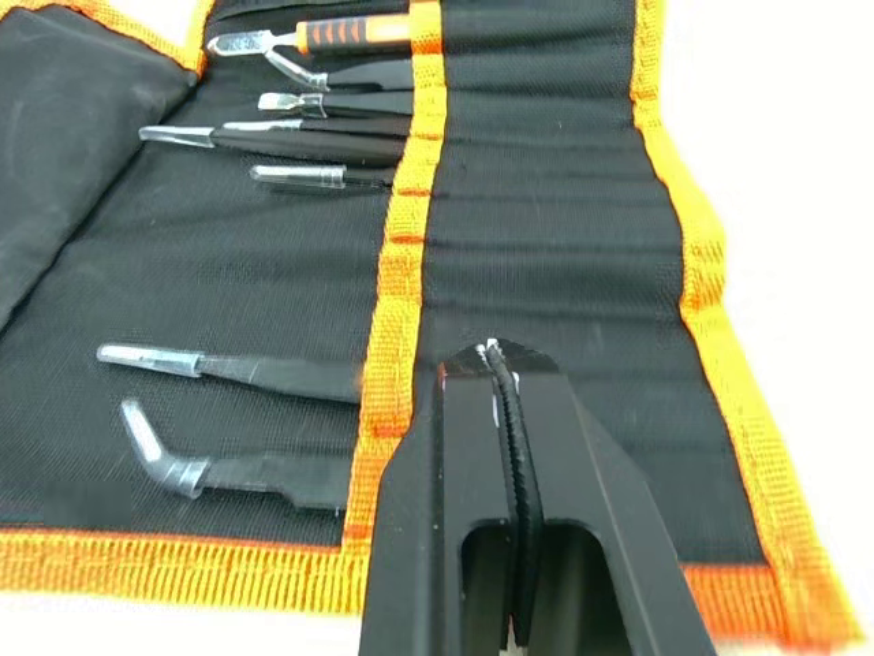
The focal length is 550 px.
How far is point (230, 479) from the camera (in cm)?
9.7
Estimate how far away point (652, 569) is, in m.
0.05
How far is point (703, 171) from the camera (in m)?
0.15
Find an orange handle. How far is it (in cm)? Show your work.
Position in the image: (362, 33)
Edge pixels: (296, 38), (409, 29)
Apparent size = √((409 − 296)² + (38 − 29)²) = 113 px
Real size ≈ 3.9 cm
Depth = focal length × real size ÷ apparent size = 550 × 3.9 ÷ 113 = 19.0 cm
